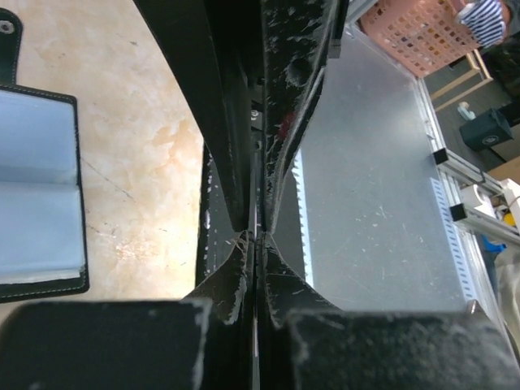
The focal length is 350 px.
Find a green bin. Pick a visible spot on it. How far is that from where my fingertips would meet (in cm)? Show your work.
Where the fingertips would meet: at (255, 240), depth ≈ 14.9 cm
Green bin: at (486, 132), depth ≈ 357.4 cm
Forward = object depth - fingertip depth = 357.4 - 14.9 = 342.5 cm
Right of the fingertips ≈ 236.8 cm
Down from the fingertips ≈ -66.8 cm
Straight-line distance = sqrt(forward^2 + right^2 + down^2) = sqrt(342.5^2 + 236.8^2 + (-66.8)^2) = 421.7 cm
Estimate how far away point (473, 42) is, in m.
0.738
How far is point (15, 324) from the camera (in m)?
0.033
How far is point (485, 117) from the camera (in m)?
3.648
